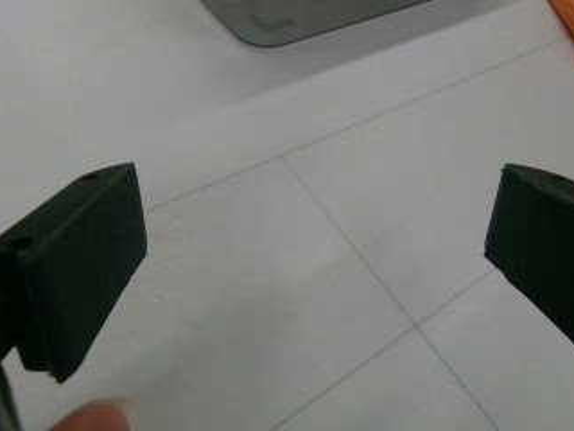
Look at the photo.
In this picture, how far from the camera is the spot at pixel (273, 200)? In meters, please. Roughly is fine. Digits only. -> 0.17
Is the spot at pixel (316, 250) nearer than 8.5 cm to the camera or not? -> No.
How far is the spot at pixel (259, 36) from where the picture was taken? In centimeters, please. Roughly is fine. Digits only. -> 23
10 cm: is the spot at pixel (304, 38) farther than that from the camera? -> Yes.
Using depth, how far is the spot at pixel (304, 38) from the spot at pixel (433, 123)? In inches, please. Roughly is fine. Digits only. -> 4
